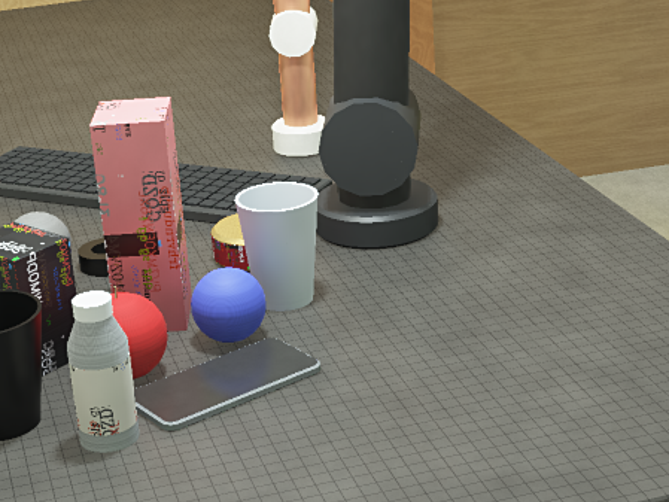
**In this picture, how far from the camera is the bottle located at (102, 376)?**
1.18m

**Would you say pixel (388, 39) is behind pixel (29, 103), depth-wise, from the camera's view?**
no

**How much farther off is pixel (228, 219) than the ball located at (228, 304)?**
0.22m

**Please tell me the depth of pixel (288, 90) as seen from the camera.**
1.81m

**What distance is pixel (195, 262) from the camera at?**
1.55m

